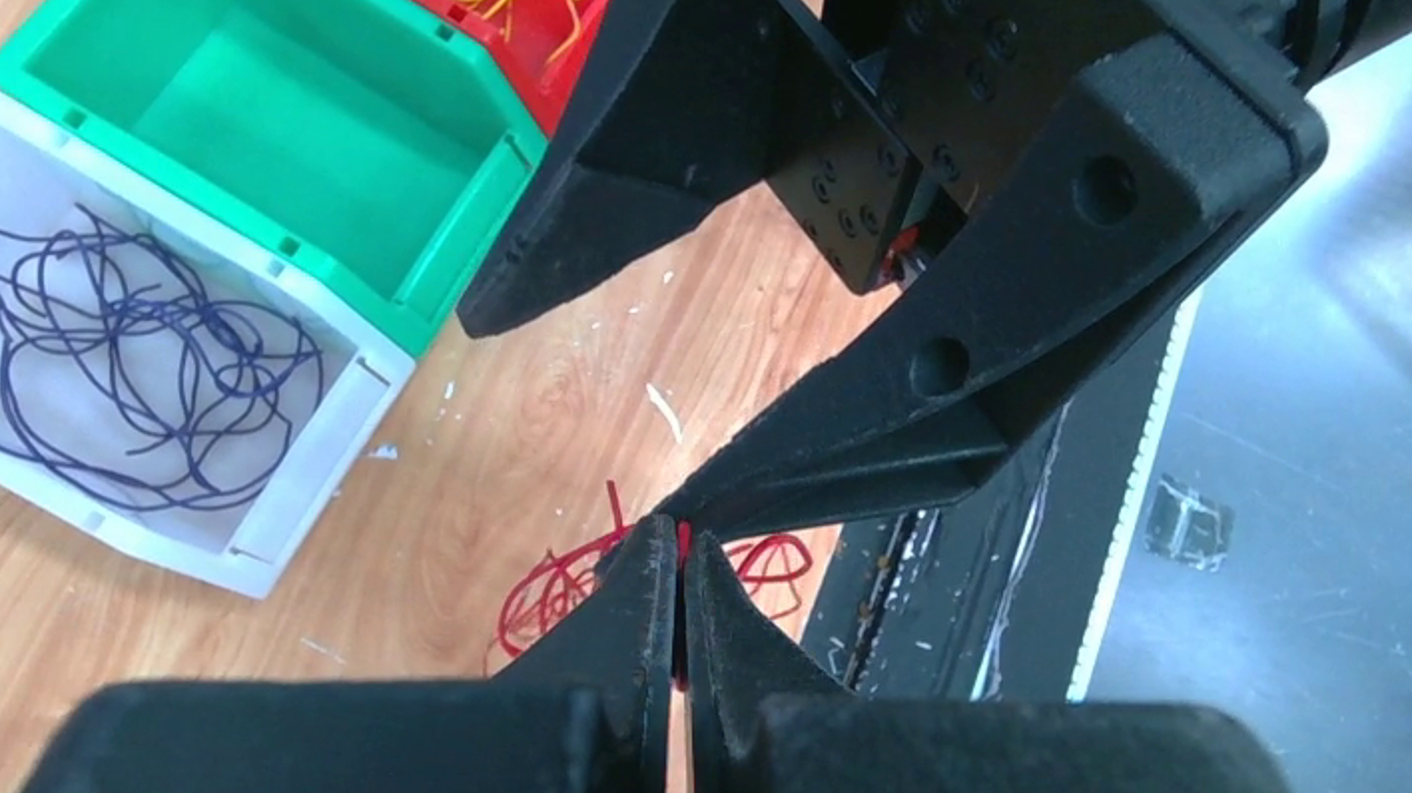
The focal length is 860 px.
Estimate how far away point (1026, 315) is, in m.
0.11
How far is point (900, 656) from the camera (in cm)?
45.4
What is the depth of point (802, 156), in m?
0.18
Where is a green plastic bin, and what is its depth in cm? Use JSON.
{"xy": [242, 68], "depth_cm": 40.9}
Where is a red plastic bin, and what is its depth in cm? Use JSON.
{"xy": [535, 18], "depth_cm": 44.0}
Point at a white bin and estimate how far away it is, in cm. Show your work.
Location: (0, 170)
Edges: (12, 489), (181, 202)
Apparent size = √((181 - 12)² + (489 - 202)²) = 333 px
Physical size ≈ 11.9 cm
Depth = focal length · physical size / apparent size = 860 · 11.9 / 333 = 30.7 cm
